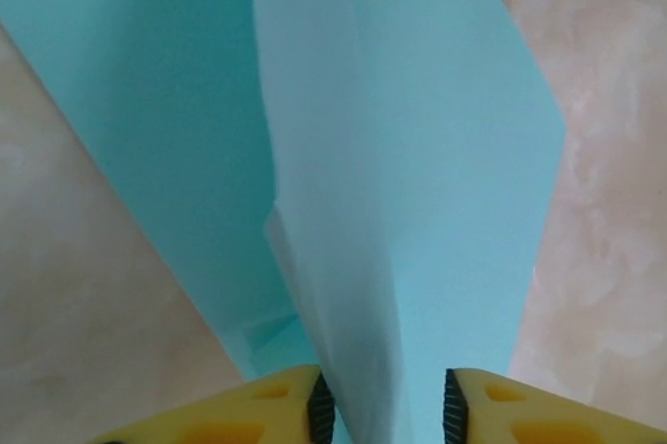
With respect to the gripper tips, the lateral displacement of the paper near column 416, row 126 is 0.6 cm right.
Counting only the direction the gripper points, the paper near column 416, row 126 is ahead of the jaw tips by 5.1 cm.
Pointing the TCP at the paper near column 416, row 126 means moving it in the image up.
